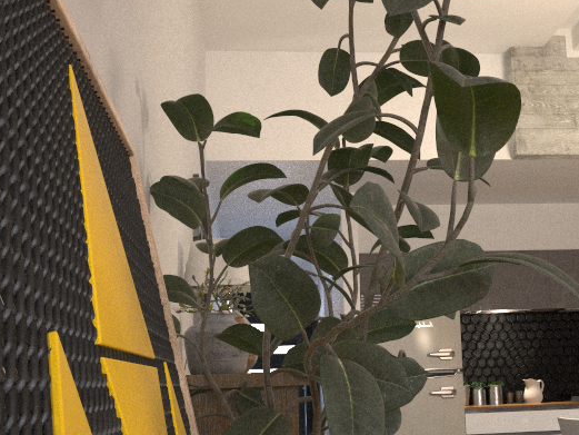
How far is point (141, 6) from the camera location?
9.24 ft

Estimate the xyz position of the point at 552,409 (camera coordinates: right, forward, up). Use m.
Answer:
(2.23, 8.20, -1.64)

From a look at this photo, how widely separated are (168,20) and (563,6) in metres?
3.53

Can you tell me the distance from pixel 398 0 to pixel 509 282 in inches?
283

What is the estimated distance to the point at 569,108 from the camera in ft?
23.4

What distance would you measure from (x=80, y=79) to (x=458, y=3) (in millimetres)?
5362

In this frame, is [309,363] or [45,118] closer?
[45,118]

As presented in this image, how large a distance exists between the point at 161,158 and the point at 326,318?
170 centimetres

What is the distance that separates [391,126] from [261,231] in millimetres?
615

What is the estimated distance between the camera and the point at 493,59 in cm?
735

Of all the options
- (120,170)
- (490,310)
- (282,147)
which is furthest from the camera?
(490,310)

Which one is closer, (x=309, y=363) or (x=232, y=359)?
(x=309, y=363)

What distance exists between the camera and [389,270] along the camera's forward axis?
1551 mm

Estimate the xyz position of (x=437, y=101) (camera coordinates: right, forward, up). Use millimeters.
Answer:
(212, 1400, 166)

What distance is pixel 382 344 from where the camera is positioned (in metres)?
8.13

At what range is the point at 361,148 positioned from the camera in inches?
96.9

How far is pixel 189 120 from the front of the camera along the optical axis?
113 inches

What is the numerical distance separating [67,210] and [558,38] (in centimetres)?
681

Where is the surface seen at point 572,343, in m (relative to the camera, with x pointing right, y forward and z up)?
(2.61, 8.89, -1.16)

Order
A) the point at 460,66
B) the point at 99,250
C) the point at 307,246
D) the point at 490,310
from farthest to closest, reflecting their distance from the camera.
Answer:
the point at 490,310
the point at 307,246
the point at 460,66
the point at 99,250

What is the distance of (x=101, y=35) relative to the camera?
2035 millimetres

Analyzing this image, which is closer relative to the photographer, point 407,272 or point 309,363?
point 407,272

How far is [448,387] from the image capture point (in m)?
8.07
